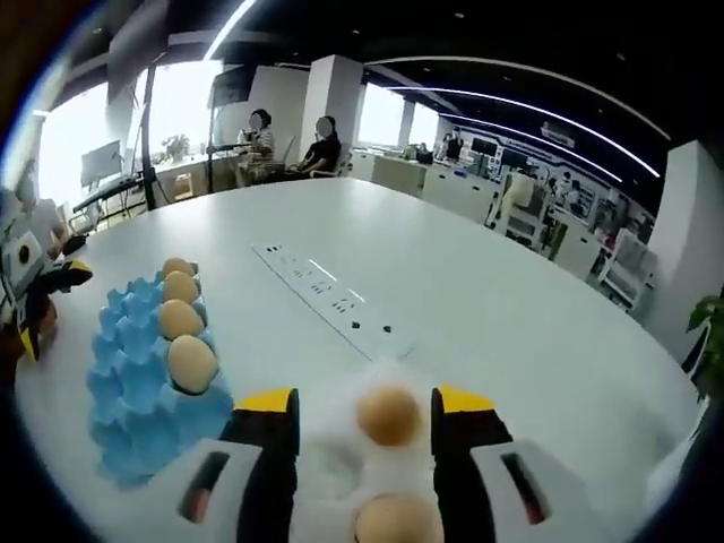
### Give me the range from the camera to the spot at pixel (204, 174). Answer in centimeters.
From the viewpoint of this photo, the spot at pixel (204, 174) is 159.6 centimeters away.

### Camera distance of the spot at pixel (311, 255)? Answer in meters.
The spot at pixel (311, 255) is at a depth of 0.357 meters.

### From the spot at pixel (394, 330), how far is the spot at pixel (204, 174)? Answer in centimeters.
The spot at pixel (204, 174) lies at a distance from the spot at pixel (394, 330) of about 221.3 centimeters.

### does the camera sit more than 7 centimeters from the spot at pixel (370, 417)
yes

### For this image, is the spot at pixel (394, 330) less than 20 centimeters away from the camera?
no

